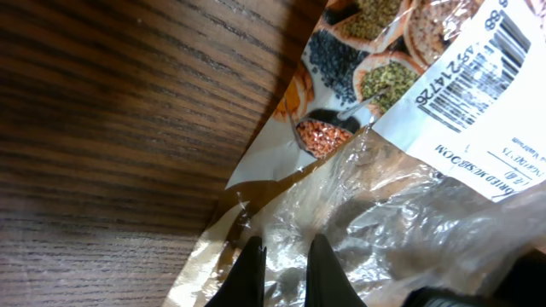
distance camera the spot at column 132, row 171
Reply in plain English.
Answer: The photo places the spot at column 132, row 171 at a depth of 2.8 inches.
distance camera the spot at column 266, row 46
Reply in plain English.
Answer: The photo places the spot at column 266, row 46 at a depth of 2.7 inches.
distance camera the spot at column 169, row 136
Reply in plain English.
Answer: The photo places the spot at column 169, row 136 at a depth of 2.8 inches.
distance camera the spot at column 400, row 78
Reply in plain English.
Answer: The photo places the spot at column 400, row 78 at a depth of 2.9 inches.
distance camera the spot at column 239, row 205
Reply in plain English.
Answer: The photo places the spot at column 239, row 205 at a depth of 3.5 inches.
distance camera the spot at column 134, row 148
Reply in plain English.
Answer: The photo places the spot at column 134, row 148 at a depth of 2.7 inches.
